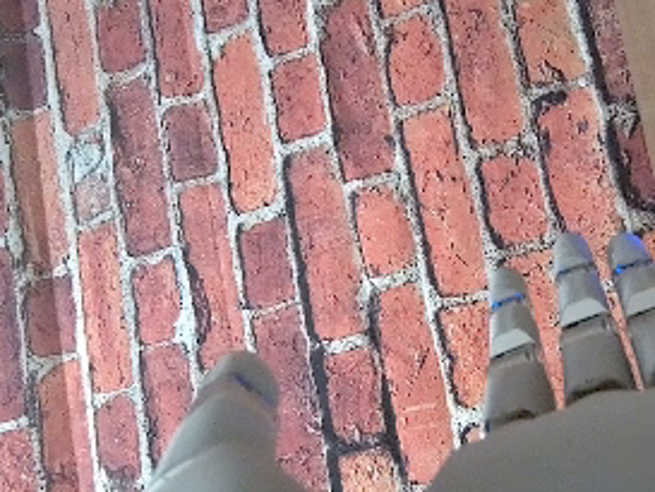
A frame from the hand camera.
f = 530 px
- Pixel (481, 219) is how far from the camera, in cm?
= 51.2
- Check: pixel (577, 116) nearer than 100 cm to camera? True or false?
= true
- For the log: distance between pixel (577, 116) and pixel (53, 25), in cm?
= 63.9
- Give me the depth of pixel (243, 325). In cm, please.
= 61.5
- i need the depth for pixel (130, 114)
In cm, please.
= 71.5
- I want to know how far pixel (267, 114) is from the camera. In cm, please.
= 63.2
